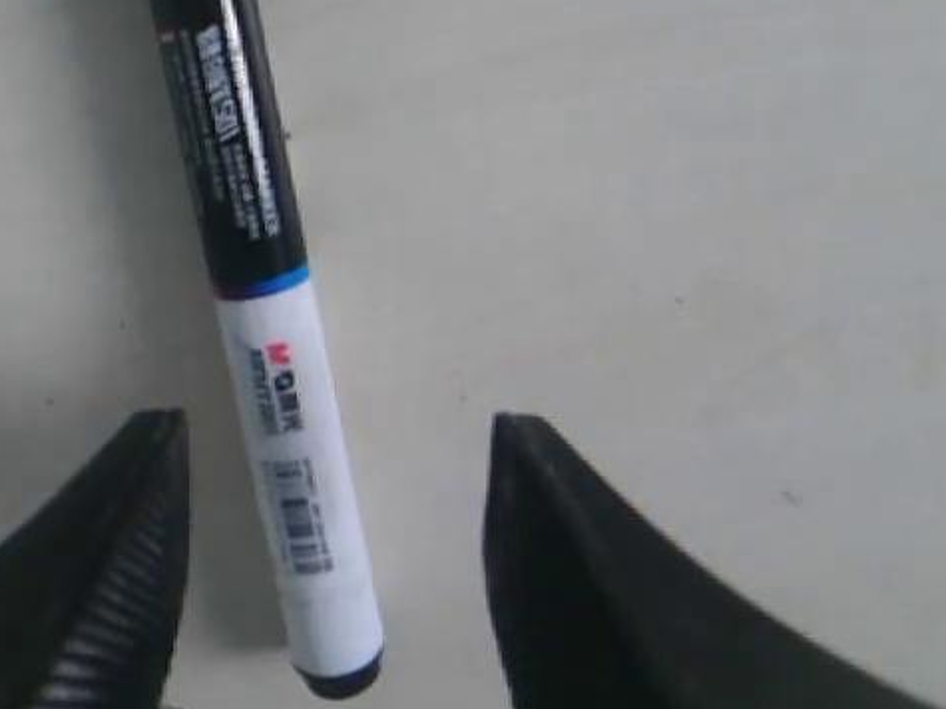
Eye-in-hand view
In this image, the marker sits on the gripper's left.
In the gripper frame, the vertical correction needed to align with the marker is 3.0 cm up.
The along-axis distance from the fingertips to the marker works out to 2.4 cm.
